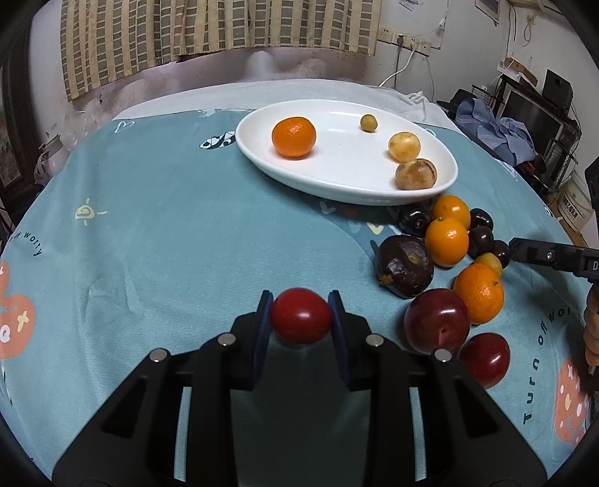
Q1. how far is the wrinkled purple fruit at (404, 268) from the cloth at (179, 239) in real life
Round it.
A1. ~6 inches.

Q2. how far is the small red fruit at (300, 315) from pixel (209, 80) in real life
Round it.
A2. ~43 inches.

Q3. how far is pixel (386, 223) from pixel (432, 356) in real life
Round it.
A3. ~5 inches.

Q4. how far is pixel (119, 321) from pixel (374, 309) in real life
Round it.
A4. ~7 inches.

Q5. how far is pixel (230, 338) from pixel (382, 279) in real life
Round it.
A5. ~4 inches.

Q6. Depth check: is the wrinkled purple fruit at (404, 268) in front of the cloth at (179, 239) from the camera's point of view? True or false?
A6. True.

